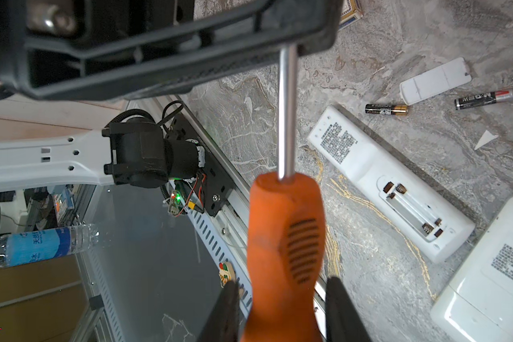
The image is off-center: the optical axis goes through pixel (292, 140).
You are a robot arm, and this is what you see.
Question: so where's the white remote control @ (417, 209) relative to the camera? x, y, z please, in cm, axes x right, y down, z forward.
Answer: (13.2, 6.1, 25.5)

